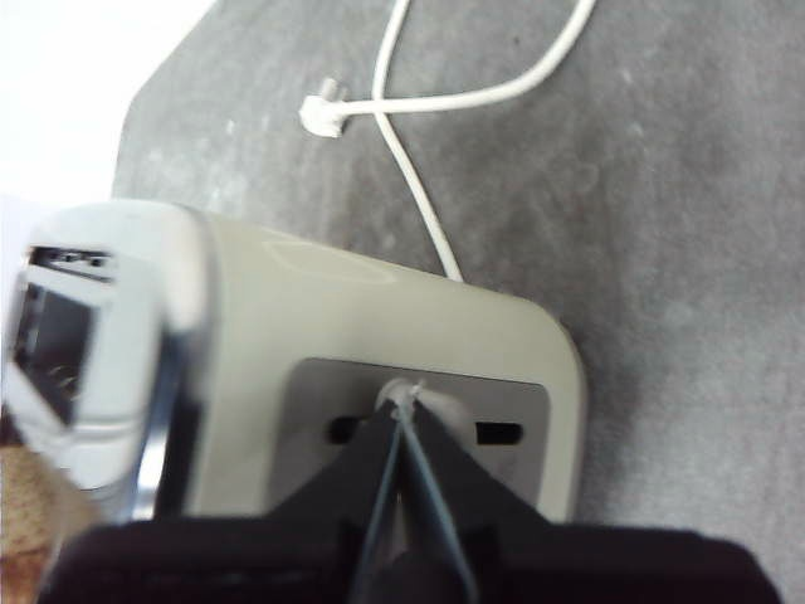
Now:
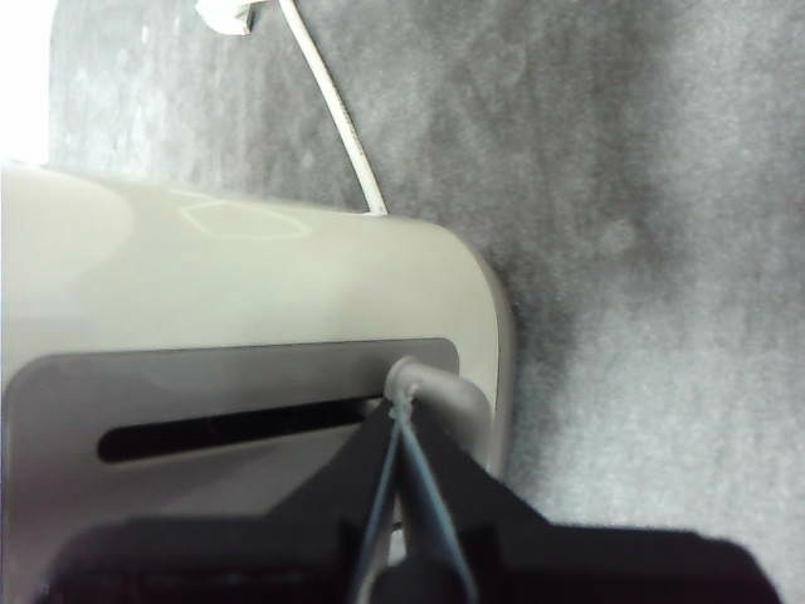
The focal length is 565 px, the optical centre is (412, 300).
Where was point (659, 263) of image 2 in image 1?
[713, 337]
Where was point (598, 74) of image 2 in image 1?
[660, 190]
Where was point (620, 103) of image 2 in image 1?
[679, 213]
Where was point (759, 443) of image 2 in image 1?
[799, 483]
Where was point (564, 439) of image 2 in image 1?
[629, 484]
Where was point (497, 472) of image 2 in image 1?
[567, 514]
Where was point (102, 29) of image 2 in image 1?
[184, 119]
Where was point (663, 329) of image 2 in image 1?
[717, 389]
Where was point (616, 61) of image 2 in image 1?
[675, 181]
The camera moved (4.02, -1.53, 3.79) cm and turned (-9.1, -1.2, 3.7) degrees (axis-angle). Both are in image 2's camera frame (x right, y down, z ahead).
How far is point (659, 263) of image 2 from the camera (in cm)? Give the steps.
Same point in image 1: (713, 337)
Lens distortion: small
Corrected for the turn = (713, 337) rotated by (9.1, 1.2, -3.7) degrees = (729, 227)
Parallax in x = 729 - 659 = 70 px
Pixels from centre = 729 - 412 = 317 px
Depth = (focal length * move right - pixels from centre * move ahead) / parallax = (565 * 4.02 - 317 * 3.79) / 70 = (2271.3 - 1201.43) / 70 = 1069.87 / 70 = 15.3 cm
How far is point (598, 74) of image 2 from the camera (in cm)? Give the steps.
Same point in image 1: (660, 190)
Lens distortion: small
Corrected for the turn = (660, 190) rotated by (9.1, 1.2, -3.7) degrees = (676, 74)
Parallax in x = 676 - 598 = 78 px
Pixels from centre = 676 - 412 = 264 px
Depth = (focal length * move right - pixels from centre * move ahead) / parallax = (565 * 4.02 - 264 * 3.79) / 78 = (2271.3 - 1000.56) / 78 = 1270.74 / 78 = 16.3 cm
